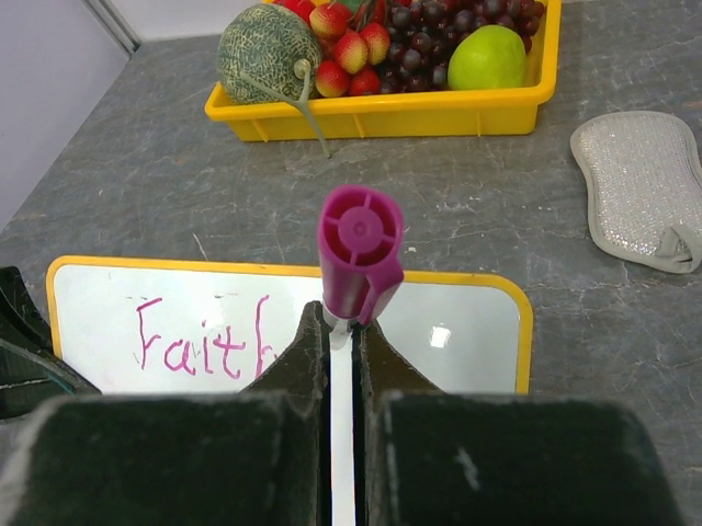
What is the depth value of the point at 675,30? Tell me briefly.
The point at 675,30 lies at roughly 0.428 metres from the camera.
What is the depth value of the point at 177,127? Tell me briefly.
The point at 177,127 lies at roughly 0.604 metres from the camera.
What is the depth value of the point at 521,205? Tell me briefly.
The point at 521,205 lies at roughly 0.382 metres from the camera.
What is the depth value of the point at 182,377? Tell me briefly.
The point at 182,377 lies at roughly 0.265 metres from the camera.
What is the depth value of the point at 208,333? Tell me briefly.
The point at 208,333 lies at roughly 0.256 metres from the camera.
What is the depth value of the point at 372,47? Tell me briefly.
The point at 372,47 lies at roughly 0.450 metres from the camera.
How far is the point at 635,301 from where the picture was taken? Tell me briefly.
From the lens, the point at 635,301 is about 0.315 metres away.
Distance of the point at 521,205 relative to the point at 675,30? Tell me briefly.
The straight-line distance between the point at 675,30 and the point at 521,205 is 0.257 metres.
